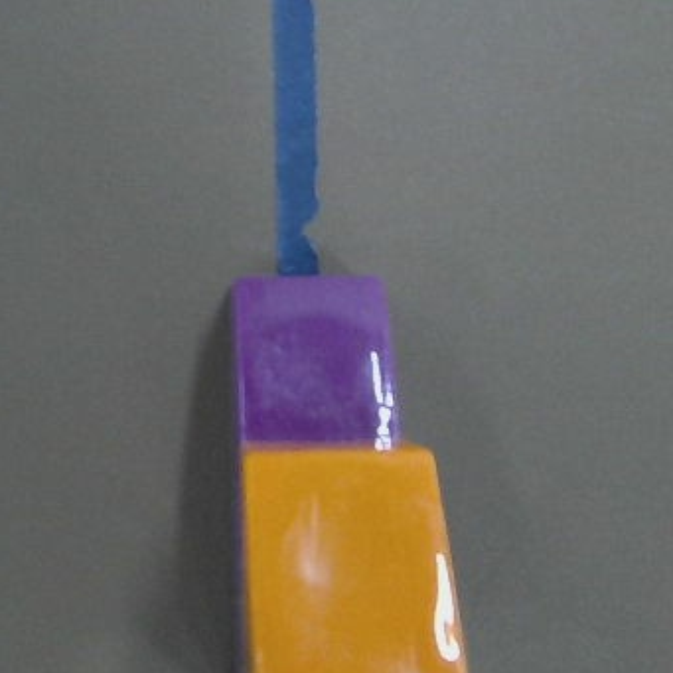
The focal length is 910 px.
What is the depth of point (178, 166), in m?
0.207
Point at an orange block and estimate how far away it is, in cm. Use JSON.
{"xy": [356, 638], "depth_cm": 14.0}
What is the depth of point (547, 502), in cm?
20.9
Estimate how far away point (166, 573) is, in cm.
19.9
